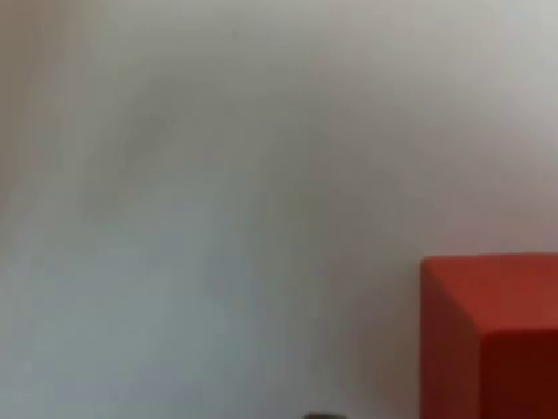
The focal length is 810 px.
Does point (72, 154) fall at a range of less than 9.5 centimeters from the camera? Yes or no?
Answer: no
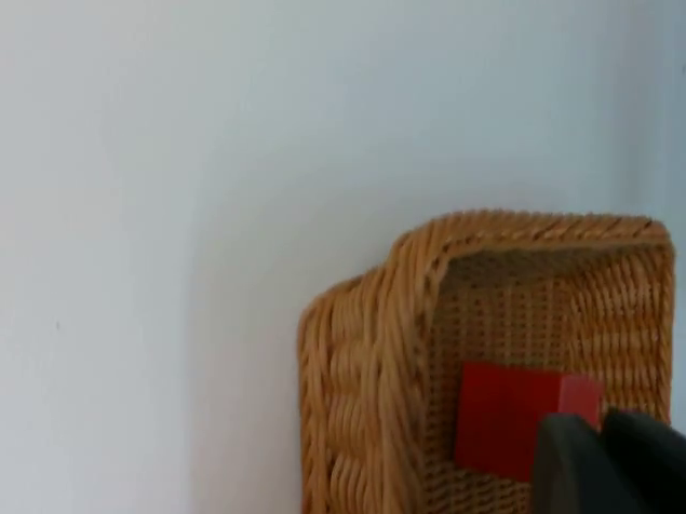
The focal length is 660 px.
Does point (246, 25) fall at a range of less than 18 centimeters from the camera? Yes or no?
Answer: no
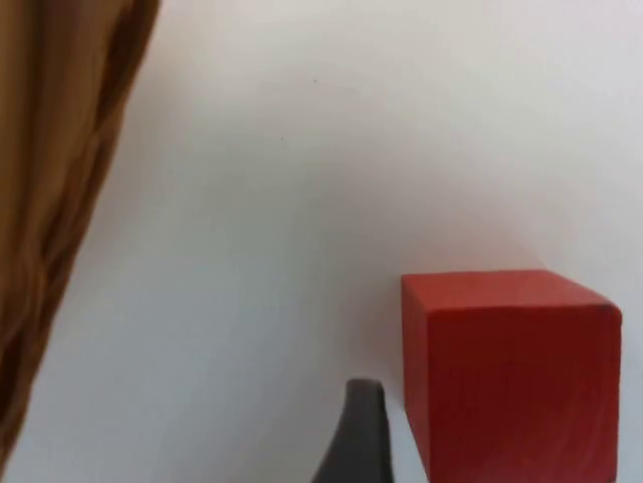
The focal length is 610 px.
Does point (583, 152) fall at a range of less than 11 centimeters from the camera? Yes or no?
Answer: no
